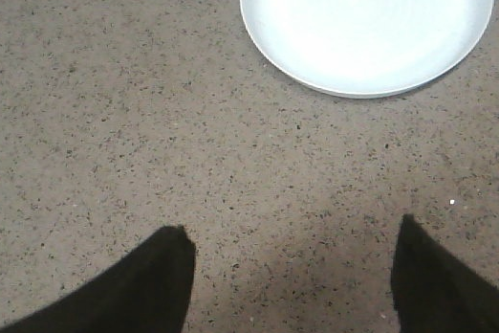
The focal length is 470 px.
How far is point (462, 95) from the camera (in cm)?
32.7
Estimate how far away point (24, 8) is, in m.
0.393
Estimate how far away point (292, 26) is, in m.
0.360
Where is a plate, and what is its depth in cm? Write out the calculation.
Position in the image: (357, 21)
Endpoints: (244, 22), (488, 22)
Size in pixels = 488 - 244 = 244 px
Real size ≈ 17.4 cm
Distance from the camera = focal length × real size / size in pixels = 470 × 17.4 / 244 = 33.5 cm
